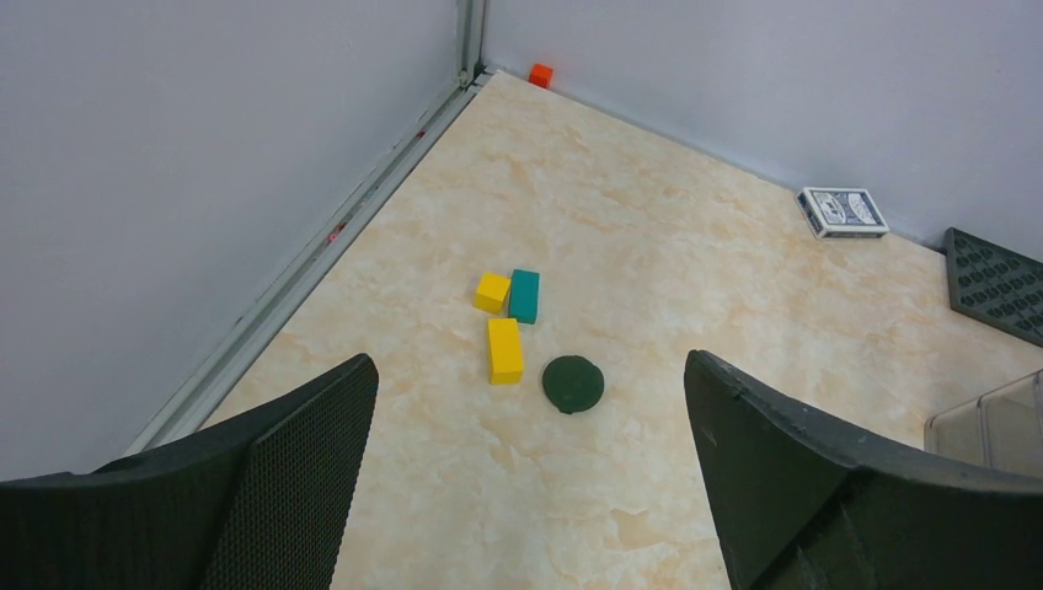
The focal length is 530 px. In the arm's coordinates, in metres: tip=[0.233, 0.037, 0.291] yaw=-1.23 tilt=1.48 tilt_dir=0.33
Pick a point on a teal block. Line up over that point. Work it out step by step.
Teal block: pixel (523, 306)
Where the gripper would land: (460, 546)
Error right in the image ~ 0.039 m
Error up in the image ~ 0.197 m
Image right, in the arm's axes = (cos(yaw), sin(yaw)) = (cos(-1.23), sin(-1.23)) = (0.334, -0.942)
Image up, in the arm's axes = (-sin(yaw), cos(yaw)) = (0.942, 0.334)
Move = error right * image right + error up * image up = 0.039 * (0.334, -0.942) + 0.197 * (0.942, 0.334) = (0.199, 0.029) m
Goal = tip + move = (0.233, 0.037) + (0.199, 0.029) = (0.432, 0.066) m
Distance to move = sqrt(0.199**2 + 0.029**2) = 0.201 m
Lined up before moving (within 0.02 m)? 0.201 >= 0.02, so no
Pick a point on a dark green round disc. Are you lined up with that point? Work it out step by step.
Dark green round disc: pixel (573, 380)
Where the gripper would land: (460, 546)
Error right in the image ~ 0.085 m
Error up in the image ~ 0.131 m
Image right, in the arm's axes = (cos(yaw), sin(yaw)) = (cos(-1.23), sin(-1.23)) = (0.334, -0.942)
Image up, in the arm's axes = (-sin(yaw), cos(yaw)) = (0.942, 0.334)
Move = error right * image right + error up * image up = 0.085 * (0.334, -0.942) + 0.131 * (0.942, 0.334) = (0.152, -0.036) m
Goal = tip + move = (0.233, 0.037) + (0.152, -0.036) = (0.385, 0.001) m
Distance to move = sqrt(0.152**2 + (-0.036)**2) = 0.156 m
Lined up (within 0.02 m)? 0.156 >= 0.02, so no
